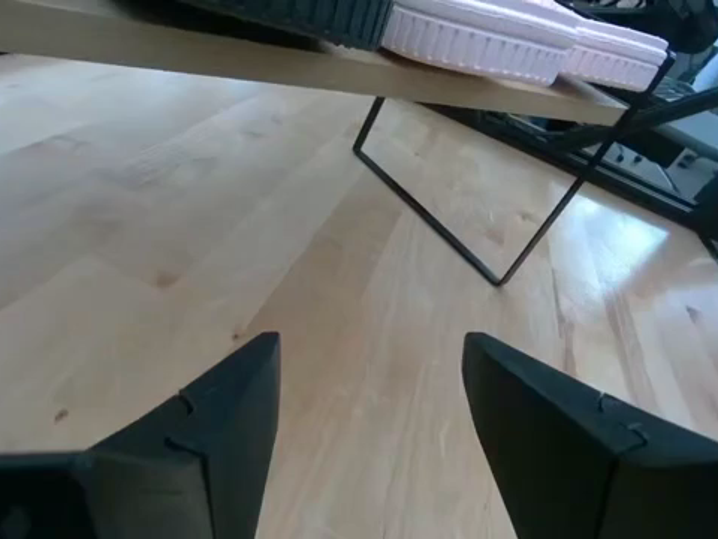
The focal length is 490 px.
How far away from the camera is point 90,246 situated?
255mm

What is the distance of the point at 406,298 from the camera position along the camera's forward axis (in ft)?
1.05

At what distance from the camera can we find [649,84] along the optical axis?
260mm

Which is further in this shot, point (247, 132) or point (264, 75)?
point (247, 132)

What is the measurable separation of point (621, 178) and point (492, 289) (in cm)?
44.3

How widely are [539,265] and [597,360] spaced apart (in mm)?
103

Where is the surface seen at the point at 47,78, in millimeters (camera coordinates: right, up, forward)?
(-250, 153, 374)

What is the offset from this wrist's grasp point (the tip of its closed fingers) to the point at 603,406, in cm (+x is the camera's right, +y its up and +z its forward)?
(3.2, 0.0, -3.7)

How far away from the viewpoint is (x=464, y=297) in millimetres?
345

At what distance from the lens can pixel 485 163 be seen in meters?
0.57

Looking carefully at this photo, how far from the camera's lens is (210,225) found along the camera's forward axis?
305 millimetres

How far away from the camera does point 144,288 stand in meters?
0.24

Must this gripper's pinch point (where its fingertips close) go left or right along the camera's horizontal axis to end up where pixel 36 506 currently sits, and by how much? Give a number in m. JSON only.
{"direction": "left", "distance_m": 0.029}

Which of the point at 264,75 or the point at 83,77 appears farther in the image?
the point at 83,77

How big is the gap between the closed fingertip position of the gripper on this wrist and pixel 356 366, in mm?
152

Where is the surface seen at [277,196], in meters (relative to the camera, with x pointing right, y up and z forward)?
(-0.061, 0.054, 0.361)

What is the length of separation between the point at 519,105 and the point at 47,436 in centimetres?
24.0

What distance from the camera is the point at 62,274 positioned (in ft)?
0.76

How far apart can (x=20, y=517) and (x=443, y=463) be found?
0.720 ft

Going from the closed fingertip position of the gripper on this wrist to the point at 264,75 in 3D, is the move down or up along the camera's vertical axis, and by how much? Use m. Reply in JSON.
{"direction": "up", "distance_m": 0.075}

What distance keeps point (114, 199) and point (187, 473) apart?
280 millimetres

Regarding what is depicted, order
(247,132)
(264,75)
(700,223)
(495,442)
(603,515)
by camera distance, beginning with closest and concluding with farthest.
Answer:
(603,515), (495,442), (264,75), (247,132), (700,223)

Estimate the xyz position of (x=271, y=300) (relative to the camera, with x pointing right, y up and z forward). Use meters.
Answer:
(-0.050, -0.017, 0.273)

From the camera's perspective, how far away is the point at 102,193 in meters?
0.29

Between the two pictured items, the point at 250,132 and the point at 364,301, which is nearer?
the point at 364,301

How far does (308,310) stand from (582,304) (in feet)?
0.79

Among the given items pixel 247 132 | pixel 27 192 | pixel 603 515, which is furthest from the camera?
pixel 247 132
